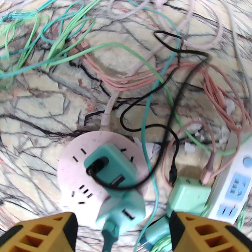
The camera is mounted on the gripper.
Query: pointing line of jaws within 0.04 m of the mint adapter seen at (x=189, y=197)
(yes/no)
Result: no
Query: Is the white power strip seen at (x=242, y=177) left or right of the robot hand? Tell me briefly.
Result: The answer is right.
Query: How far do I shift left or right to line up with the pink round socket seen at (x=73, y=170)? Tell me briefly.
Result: Maybe 0.06 m left.
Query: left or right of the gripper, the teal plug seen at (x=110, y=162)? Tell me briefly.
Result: I'd say left.
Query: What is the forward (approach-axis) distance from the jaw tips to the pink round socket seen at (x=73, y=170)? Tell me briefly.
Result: Around 0.07 m to go.
